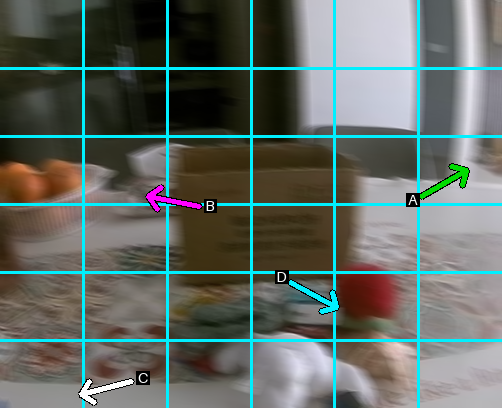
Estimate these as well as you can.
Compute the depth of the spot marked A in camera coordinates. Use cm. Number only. 287.0
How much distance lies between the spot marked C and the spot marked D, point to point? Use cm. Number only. 27.8
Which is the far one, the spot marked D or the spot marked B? spot marked B
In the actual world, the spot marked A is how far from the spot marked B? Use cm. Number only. 297.2
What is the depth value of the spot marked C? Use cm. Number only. 31.3
